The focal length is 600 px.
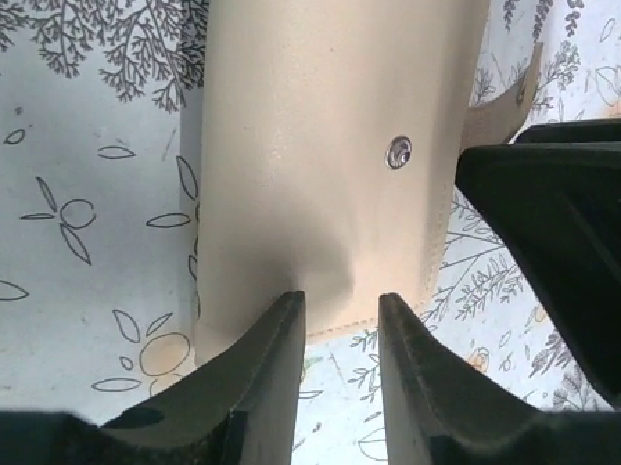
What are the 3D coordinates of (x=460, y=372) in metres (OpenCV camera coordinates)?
(0.023, 0.022, 0.091)

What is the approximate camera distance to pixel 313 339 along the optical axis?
15.9 centimetres

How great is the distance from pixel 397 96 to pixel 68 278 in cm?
8.5

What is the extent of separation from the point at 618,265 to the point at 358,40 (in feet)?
0.26

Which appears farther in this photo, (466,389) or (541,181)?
(541,181)

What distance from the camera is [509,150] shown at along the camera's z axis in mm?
157

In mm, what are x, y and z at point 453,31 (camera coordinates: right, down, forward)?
(36, -50, 146)

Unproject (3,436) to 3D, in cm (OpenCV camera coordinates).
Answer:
(-1.7, 1.1, 3.4)

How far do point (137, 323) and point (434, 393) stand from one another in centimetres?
8.2

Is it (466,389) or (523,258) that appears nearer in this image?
(466,389)

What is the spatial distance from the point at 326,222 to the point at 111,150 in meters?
0.05

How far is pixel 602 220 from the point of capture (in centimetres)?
14.1

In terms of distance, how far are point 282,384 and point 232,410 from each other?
0.093 feet

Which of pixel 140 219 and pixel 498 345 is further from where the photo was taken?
pixel 498 345

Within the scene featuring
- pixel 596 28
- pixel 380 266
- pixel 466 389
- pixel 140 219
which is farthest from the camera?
pixel 596 28

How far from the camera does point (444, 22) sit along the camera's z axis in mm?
143

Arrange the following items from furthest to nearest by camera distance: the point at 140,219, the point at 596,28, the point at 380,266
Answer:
the point at 596,28 > the point at 380,266 > the point at 140,219

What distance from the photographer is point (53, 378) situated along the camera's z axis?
133 millimetres

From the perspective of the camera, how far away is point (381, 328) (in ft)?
0.43

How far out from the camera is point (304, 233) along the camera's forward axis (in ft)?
0.47

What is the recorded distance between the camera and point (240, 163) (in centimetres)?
13.0

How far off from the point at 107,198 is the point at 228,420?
73 millimetres

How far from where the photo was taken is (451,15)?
144 mm
